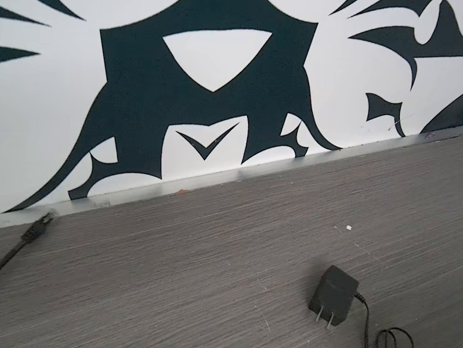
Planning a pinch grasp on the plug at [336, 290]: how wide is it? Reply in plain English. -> It measures about 4.0cm.
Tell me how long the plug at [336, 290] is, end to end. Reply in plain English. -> I'd say 5.6cm.
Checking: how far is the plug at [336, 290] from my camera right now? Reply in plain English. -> Somewhere near 34.2cm.
